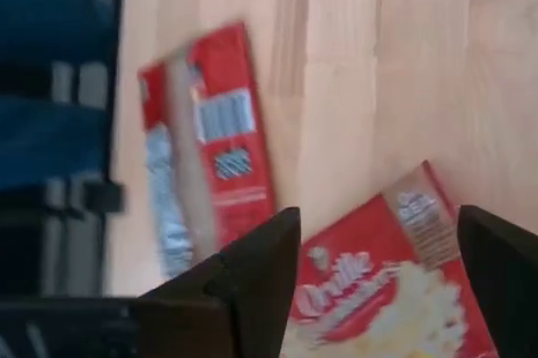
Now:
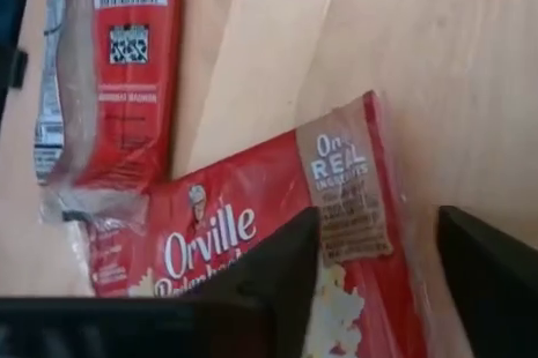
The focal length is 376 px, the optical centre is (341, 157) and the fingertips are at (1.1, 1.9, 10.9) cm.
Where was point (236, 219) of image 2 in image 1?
[353, 261]
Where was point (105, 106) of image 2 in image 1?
[223, 210]
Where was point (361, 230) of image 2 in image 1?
[444, 244]
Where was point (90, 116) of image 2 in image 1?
[210, 219]
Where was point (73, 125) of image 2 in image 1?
[197, 230]
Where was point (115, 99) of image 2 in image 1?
[231, 203]
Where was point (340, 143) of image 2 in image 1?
[415, 195]
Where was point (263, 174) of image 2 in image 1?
[366, 227]
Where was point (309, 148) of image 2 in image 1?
[394, 203]
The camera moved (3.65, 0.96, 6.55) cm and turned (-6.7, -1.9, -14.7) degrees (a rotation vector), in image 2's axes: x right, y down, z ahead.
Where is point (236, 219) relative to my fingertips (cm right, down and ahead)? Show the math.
Same point in image 1: (353, 261)
Lens distortion: small
Corrected for the turn = (353, 261) rotated by (6.7, 1.9, 14.7) degrees = (344, 217)
Disparity in x = 344 - 236 = 108 px
Pixels from centre = 344 - 341 = 3 px
Depth = (focal length * move right - pixels from centre * move ahead) / disparity = (376 * 3.65 - 3 * 6.55) / 108 = (1372.4 - 19.65) / 108 = 1352.75 / 108 = 12.5 cm
Right of the camera = (x - centre x) * depth / focal length = (236 - 341) * 12.5 / 376 = -3.5 cm
Down from the camera = (y - centre y) * depth / focal length = (219 - 157) * 12.5 / 376 = 2.1 cm
From the fingertips = (right, down, depth) - fingertips = (-3.5, 2.1, 12.5) - (1.1, 1.9, 10.9) = (-4.6, 0.2, 1.6) cm
Between the fingers? maybe
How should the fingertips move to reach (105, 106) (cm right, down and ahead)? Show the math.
Same point in image 1: (223, 210)
Lens distortion: small
Corrected for the turn = (223, 210) rotated by (6.7, 1.9, 14.7) degrees = (233, 136)
Disparity in x = 233 - 105 = 128 px
Pixels from centre = 233 - 341 = -108 px
Depth = (focal length * move right - pixels from centre * move ahead) / disparity = (376 * 3.65 - (-108) * 6.55) / 128 = (1372.4 - (-707.4)) / 128 = 2079.8 / 128 = 16.2 cm
Right of the camera = (x - centre x) * depth / focal length = (105 - 341) * 16.2 / 376 = -10.2 cm
Down from the camera = (y - centre y) * depth / focal length = (106 - 157) * 16.2 / 376 = -2.2 cm
From the fingertips = (right, down, depth) - fingertips = (-10.2, -2.2, 16.2) - (1.1, 1.9, 10.9) = (-11.3, -4.1, 5.3) cm
Between the fingers? no
